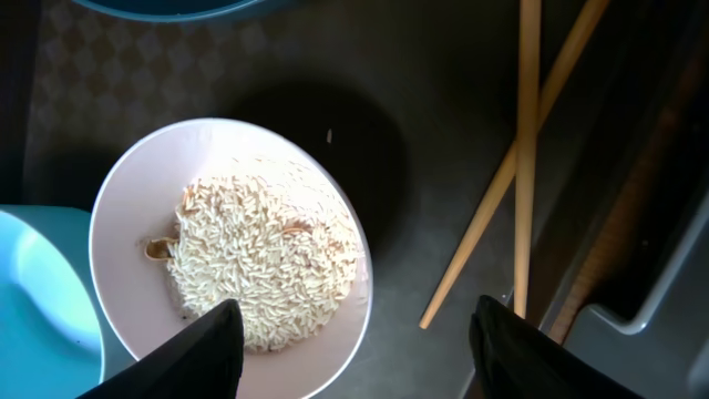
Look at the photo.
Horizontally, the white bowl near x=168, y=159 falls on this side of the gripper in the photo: left
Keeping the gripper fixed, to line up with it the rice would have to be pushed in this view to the right.
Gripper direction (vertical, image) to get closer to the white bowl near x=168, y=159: up.
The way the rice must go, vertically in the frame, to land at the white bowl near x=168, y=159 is up.
